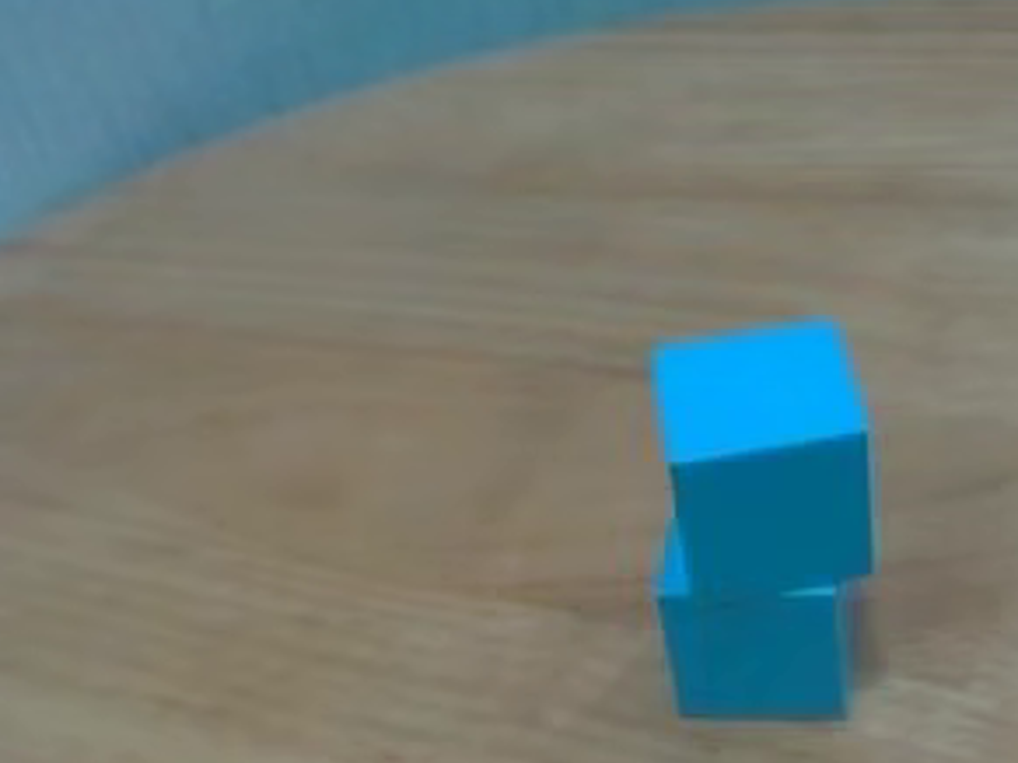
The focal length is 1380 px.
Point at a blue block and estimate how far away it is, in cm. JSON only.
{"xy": [760, 418], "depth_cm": 20.2}
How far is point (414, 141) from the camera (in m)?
0.437
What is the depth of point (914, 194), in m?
0.363
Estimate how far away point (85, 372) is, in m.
0.362
